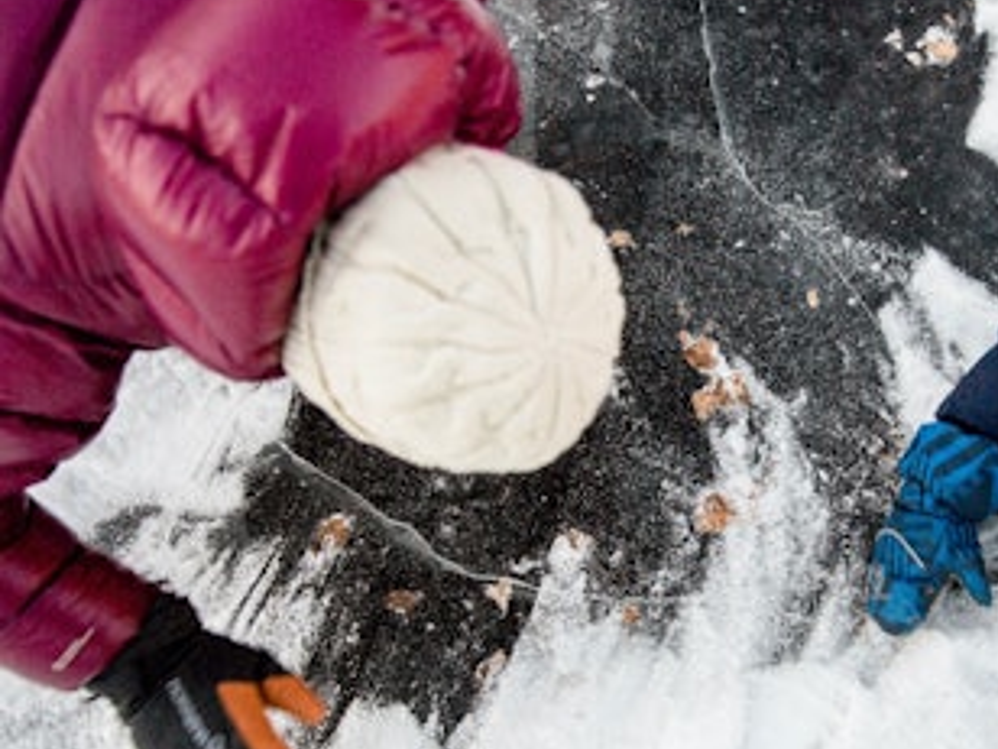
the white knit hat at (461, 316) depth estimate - 106.2 cm
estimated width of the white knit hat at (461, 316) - 19.3 cm
